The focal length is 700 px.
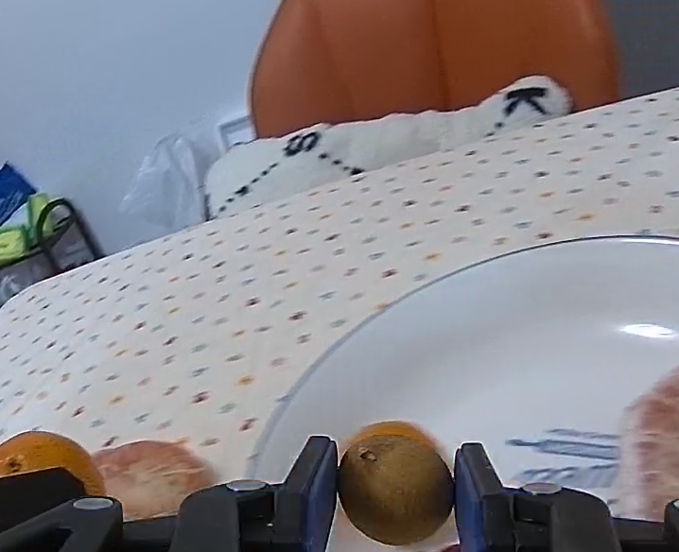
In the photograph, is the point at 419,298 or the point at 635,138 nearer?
the point at 419,298

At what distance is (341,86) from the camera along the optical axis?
86.8cm

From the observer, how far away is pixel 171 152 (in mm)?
1633

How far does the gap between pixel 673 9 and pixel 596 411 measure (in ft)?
5.37

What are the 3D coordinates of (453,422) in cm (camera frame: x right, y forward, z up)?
(4.3, 26.3, -5.6)

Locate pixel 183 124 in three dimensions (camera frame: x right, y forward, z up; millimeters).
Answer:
(-414, 1814, 400)

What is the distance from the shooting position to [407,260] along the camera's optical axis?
1.309 ft

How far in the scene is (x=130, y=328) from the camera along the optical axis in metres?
0.46

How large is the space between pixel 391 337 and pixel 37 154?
1.87 metres

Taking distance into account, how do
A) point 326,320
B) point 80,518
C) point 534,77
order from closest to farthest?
point 80,518, point 326,320, point 534,77

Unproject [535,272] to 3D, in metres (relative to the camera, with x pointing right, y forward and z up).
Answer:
(0.080, 0.280, 0.002)

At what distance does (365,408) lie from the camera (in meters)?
0.27

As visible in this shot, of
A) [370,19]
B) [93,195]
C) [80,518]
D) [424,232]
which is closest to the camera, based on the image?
[80,518]

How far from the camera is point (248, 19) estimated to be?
1662 mm

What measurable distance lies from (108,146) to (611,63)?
1.53 metres

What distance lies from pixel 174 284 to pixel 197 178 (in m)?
1.20

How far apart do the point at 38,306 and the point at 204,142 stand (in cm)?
124.2

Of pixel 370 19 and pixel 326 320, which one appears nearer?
pixel 326 320

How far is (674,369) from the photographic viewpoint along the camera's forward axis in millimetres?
213

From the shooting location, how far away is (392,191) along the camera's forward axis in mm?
490

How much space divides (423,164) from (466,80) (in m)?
0.34

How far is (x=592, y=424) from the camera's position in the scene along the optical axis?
0.773ft

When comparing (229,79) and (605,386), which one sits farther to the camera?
(229,79)
